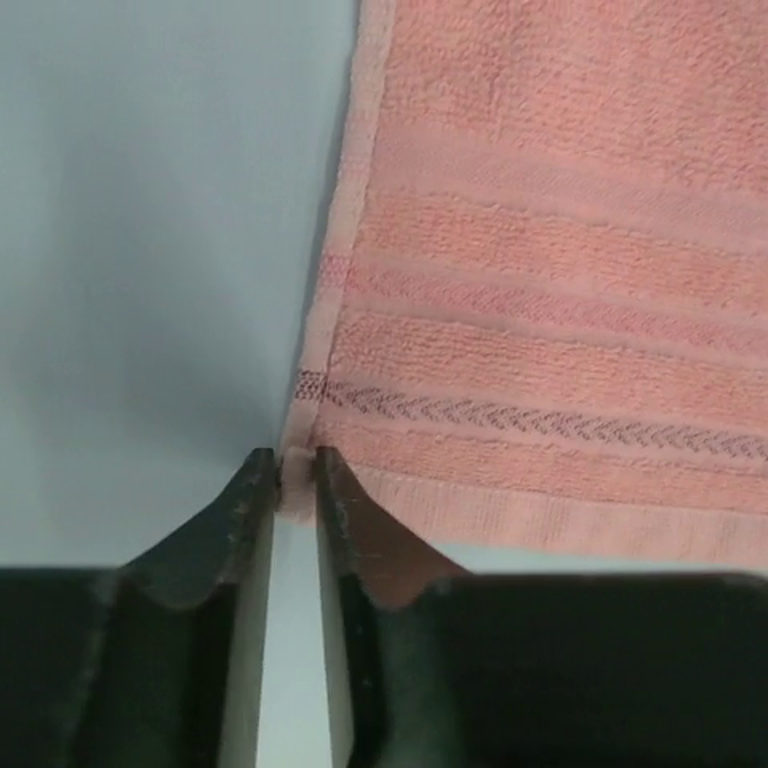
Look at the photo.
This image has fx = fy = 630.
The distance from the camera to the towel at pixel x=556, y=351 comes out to 6.1 in.
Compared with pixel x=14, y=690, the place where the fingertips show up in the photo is higher.
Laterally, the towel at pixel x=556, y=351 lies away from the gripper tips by 2.6 in right.
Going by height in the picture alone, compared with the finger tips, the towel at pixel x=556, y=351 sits higher.
